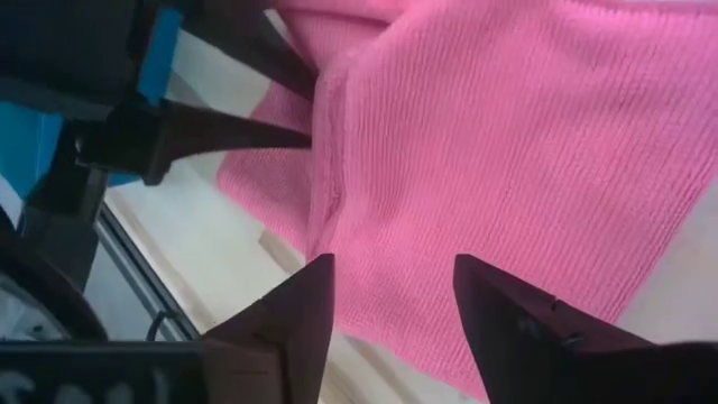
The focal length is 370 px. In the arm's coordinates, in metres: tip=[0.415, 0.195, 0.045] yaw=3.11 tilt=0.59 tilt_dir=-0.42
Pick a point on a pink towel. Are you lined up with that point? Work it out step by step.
Pink towel: at (509, 121)
Going straight down, the gripper lands at: (449, 234)
Offset right in the image: about 0.021 m
Offset up in the image: about 0.046 m
Image right, in the arm's axes = (cos(yaw), sin(yaw)) = (cos(3.11), sin(3.11)) = (-1.000, 0.032)
Image up, in the arm's axes = (-sin(yaw), cos(yaw)) = (-0.032, -1.000)
Move = offset right * image right + offset up * image up = 0.021 * (-1.000, 0.032) + 0.046 * (-0.032, -1.000) = (-0.022, -0.045) m
New position = tip + move = (0.415, 0.195) + (-0.022, -0.045) = (0.393, 0.150) m
Length of the move = sqrt((-0.022)^2 + (-0.045)^2) = 0.050 m
Lined up (within 0.02 m)? 0.050 >= 0.02, so no
